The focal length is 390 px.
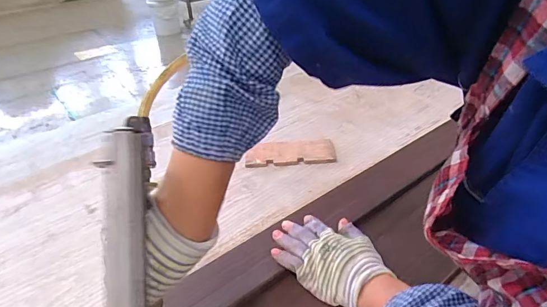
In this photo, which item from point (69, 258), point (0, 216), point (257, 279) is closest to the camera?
point (257, 279)

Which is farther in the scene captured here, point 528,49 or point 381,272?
point 381,272

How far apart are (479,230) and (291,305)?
10.28 inches

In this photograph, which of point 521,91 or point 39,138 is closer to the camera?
point 521,91

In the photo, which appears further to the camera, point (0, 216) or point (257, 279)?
point (0, 216)

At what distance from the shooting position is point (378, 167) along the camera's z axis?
0.678 metres

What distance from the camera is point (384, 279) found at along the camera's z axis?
0.418 m

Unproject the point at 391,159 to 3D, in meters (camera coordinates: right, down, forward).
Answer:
(0.212, 0.011, 0.696)

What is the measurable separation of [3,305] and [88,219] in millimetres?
165

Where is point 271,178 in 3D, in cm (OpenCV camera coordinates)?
(-0.3, 4.5, 71.7)

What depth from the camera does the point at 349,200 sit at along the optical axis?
1.986 feet

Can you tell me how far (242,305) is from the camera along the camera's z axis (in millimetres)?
454

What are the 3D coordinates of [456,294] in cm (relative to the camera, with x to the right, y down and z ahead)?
(16.8, 13.0, 35.2)

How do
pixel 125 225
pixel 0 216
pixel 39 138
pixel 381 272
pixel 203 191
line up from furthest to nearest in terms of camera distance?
pixel 39 138 > pixel 0 216 > pixel 381 272 > pixel 203 191 > pixel 125 225

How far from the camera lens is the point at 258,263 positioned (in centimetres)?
50.2

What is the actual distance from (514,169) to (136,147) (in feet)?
0.808

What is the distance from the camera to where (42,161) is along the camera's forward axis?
835 mm

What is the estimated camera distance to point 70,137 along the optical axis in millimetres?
912

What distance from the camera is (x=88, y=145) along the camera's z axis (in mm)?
884

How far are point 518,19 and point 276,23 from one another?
15.1 centimetres

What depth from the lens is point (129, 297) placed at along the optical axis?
0.848ft

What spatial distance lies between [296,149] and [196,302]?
38.9cm

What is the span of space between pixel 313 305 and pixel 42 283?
375 mm
